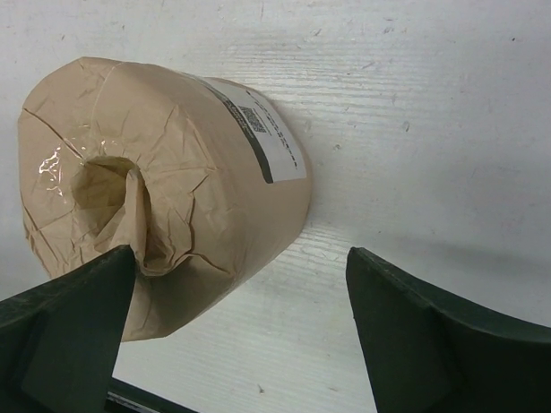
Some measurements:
In the depth comparison of point x=383, y=336 and point x=163, y=388, the closer one is point x=383, y=336.
Point x=67, y=56 appears at a camera distance of 27.2 cm.
The z-distance from the camera to point x=182, y=384 is 28.7 cm.
In camera coordinates, point x=124, y=72 has a depth of 13.2 cm.
Point x=182, y=384 lies at a distance from point x=383, y=336 of about 22.4 cm.
